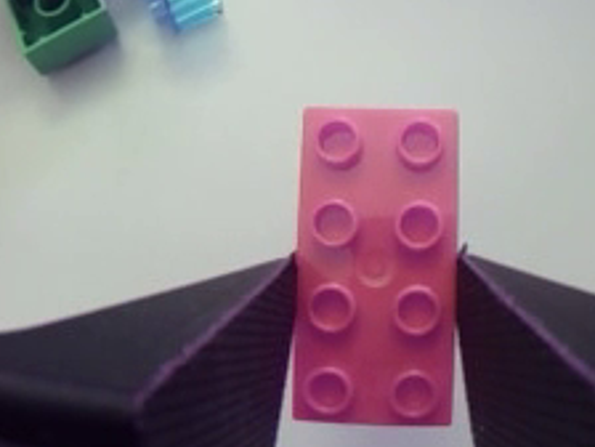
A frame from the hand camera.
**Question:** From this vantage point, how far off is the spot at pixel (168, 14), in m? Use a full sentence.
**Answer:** The estimated depth of the spot at pixel (168, 14) from the camera is 0.190 m.

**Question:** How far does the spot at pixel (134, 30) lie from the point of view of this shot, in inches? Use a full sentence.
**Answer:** From the lens, the spot at pixel (134, 30) is about 7.9 in away.

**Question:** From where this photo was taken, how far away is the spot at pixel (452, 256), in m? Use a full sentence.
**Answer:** Relative to the camera, the spot at pixel (452, 256) sits at a depth of 0.115 m.

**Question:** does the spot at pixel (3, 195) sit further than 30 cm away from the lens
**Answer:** no

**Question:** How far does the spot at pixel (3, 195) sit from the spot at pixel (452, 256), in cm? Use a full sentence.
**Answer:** The Euclidean distance from the spot at pixel (452, 256) to the spot at pixel (3, 195) measures 15.0 cm.

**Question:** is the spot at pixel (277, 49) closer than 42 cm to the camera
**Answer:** yes

